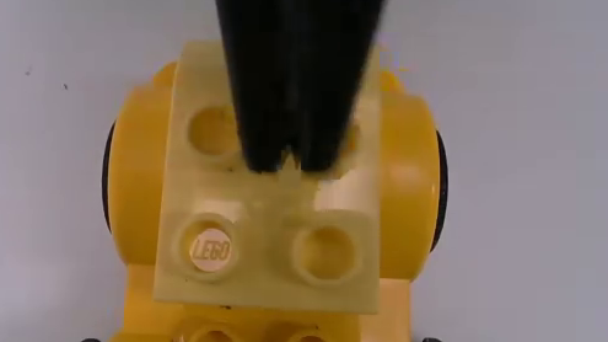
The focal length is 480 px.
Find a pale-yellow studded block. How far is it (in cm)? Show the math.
Location: (267, 252)
Edges: (164, 168), (377, 184)
Size in pixels = sqrt((377 - 164)^2 + (184 - 168)^2) = 214 px
Actual size ≈ 3.1 cm
Distance from the camera = focal length * actual size / size in pixels = 480 * 3.1 / 214 = 7.0 cm
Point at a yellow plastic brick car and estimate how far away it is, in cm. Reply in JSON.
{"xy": [140, 183], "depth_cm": 7.9}
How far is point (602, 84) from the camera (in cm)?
11.2
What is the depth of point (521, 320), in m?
0.101
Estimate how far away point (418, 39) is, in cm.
11.7
